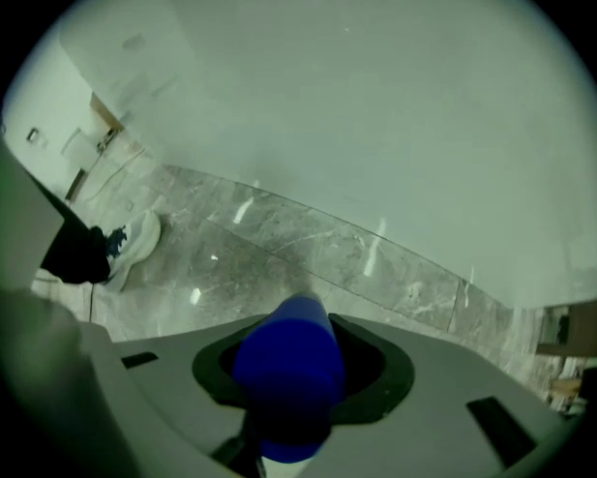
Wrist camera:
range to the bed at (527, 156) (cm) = can't see any bed
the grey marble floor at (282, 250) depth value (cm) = 26.3
